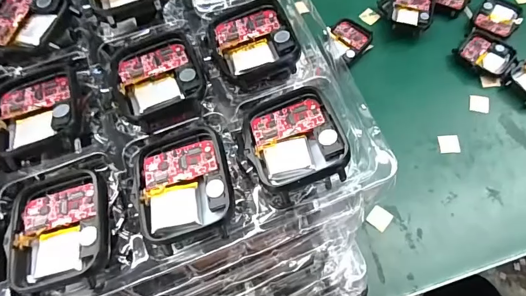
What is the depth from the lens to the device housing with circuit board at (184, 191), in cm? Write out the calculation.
Opposite edges: (184, 129), (184, 236)
Actual span across the line of sight ~ 4.3 cm
Span in pixels = 236 - 129 = 107 px
Focal length ~ 370 px
Distance = focal length * actual span / span in pixels = 370 * 4.3 / 107 = 14.9 cm
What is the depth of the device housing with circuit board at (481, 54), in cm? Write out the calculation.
Opposite edges: (461, 41), (512, 68)
Actual span across the line of sight ~ 4.9 cm
Span in pixels = sqrt((512 - 461)**2 + (68 - 41)**2) = 58 px
Distance = focal length * actual span / span in pixels = 370 * 4.9 / 58 = 31.3 cm
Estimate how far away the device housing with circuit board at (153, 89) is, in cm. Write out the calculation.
Opposite edges: (115, 98), (203, 67)
Actual span across the line of sight ~ 4.1 cm
Span in pixels = sqrt((203 - 115)**2 + (98 - 67)**2) = 93 px
Distance = focal length * actual span / span in pixels = 370 * 4.1 / 93 = 16.3 cm
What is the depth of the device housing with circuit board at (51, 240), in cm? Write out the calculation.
Opposite edges: (55, 175), (55, 288)
Actual span across the line of sight ~ 4.4 cm
Span in pixels = 288 - 175 = 113 px
Distance = focal length * actual span / span in pixels = 370 * 4.4 / 113 = 14.4 cm
